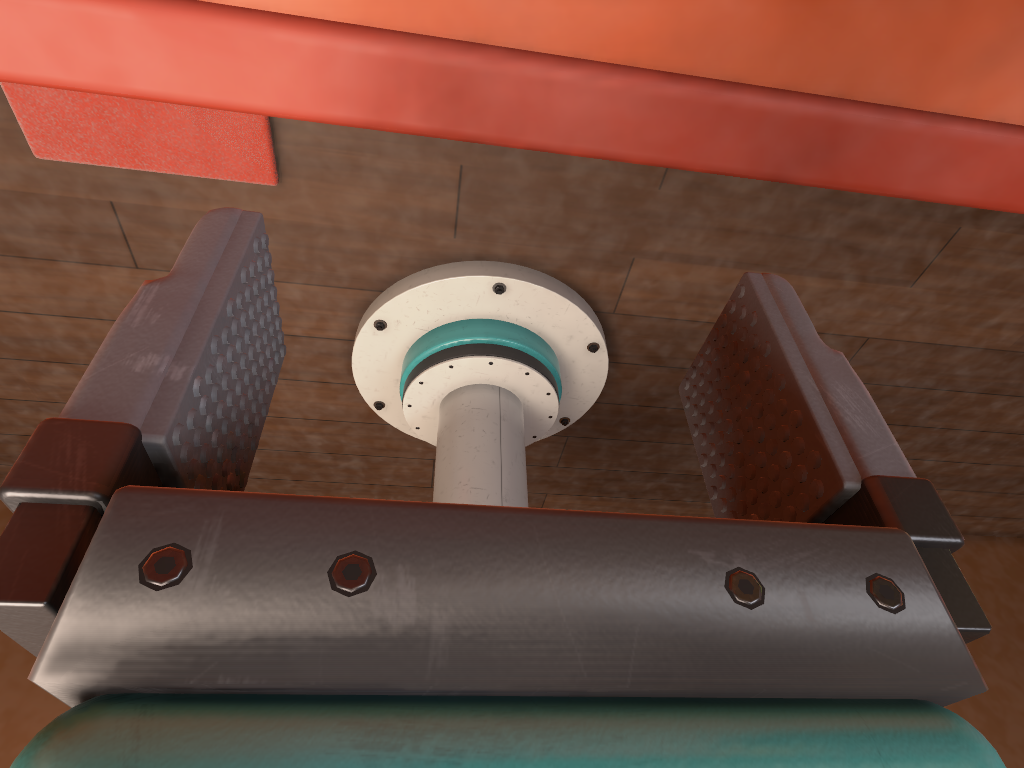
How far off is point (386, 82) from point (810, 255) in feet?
3.744

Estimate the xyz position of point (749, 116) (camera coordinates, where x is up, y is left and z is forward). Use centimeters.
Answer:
(6.9, -6.1, 15.4)

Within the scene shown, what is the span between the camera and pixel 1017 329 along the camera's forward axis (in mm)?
1273

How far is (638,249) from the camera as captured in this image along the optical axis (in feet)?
3.569

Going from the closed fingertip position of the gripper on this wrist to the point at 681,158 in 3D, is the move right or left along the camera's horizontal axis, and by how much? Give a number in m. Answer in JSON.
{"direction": "right", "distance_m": 0.048}

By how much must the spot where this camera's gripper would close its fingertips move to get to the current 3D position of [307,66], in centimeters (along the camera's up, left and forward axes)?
(6.0, 4.7, 1.1)

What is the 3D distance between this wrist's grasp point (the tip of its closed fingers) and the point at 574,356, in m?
1.107

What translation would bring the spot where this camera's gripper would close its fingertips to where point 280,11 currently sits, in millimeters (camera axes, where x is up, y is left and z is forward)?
(70, 51, 6)

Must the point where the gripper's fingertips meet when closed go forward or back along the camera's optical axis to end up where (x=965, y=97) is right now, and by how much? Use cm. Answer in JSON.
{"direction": "forward", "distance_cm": 2.5}

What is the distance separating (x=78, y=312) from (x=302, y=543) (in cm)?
138.2

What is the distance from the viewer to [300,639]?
5.6 centimetres

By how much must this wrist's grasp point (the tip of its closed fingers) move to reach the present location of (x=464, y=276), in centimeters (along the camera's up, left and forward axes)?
(17.7, 8.3, 93.6)

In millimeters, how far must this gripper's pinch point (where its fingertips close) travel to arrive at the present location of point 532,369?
989

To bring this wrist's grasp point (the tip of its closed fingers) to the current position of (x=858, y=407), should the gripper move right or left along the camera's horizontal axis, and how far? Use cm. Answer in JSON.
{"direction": "right", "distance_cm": 6.0}

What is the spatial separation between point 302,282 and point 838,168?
1.081 meters

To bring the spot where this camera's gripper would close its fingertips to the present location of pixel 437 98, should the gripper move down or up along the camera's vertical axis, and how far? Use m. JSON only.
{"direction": "up", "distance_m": 0.055}

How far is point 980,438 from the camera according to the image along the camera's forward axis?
1.576 metres

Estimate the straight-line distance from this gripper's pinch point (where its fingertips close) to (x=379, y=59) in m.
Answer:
0.069

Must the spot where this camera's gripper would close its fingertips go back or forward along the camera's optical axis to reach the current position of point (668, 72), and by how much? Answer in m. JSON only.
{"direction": "forward", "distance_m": 0.018}

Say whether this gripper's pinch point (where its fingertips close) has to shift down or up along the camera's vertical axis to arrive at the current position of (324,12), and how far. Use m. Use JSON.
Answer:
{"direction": "up", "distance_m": 0.070}
